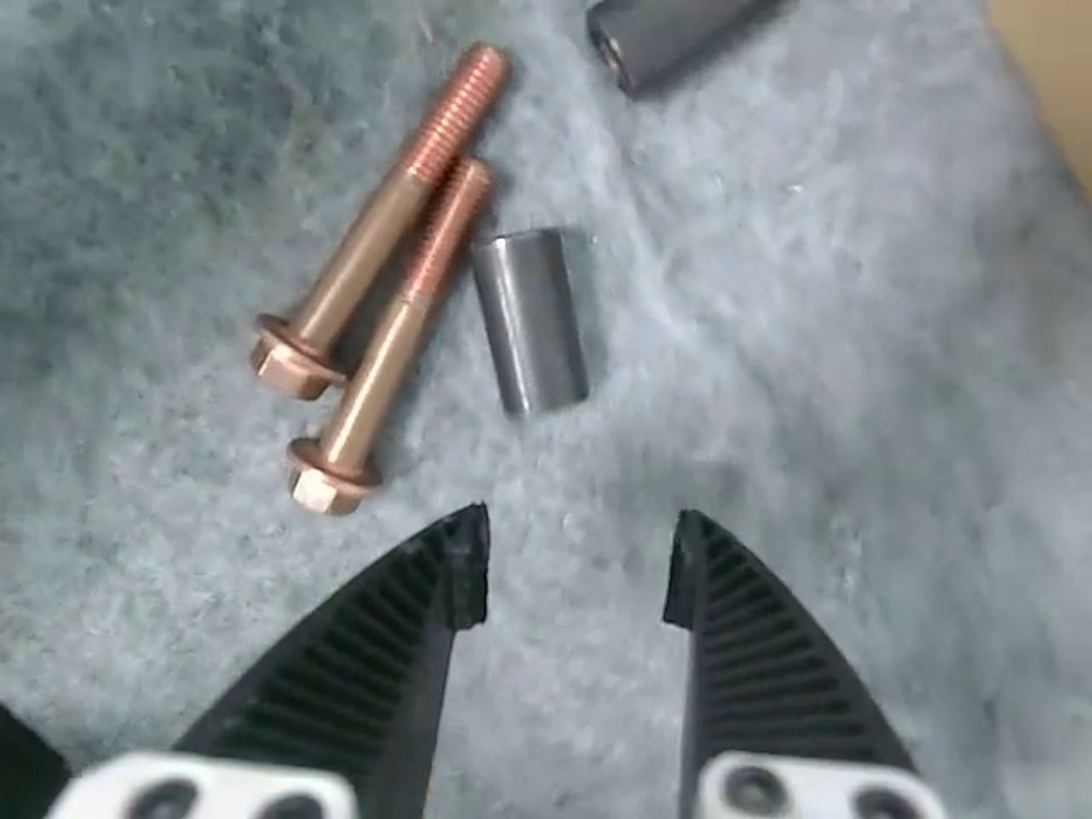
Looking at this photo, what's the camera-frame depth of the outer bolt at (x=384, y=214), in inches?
5.8 in
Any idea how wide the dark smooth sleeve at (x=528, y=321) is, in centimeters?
1.8 cm
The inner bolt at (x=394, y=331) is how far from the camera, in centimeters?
15.3 cm
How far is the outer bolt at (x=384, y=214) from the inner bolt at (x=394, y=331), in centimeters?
2.3 cm
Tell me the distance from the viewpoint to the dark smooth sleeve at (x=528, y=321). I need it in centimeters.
14.9 cm
